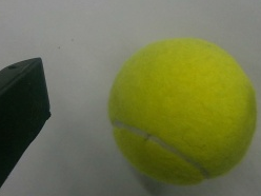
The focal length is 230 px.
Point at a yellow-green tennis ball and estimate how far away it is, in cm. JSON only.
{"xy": [184, 110], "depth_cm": 7.7}
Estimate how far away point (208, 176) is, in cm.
8.6
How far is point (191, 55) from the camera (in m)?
0.085
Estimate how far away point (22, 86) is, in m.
0.074
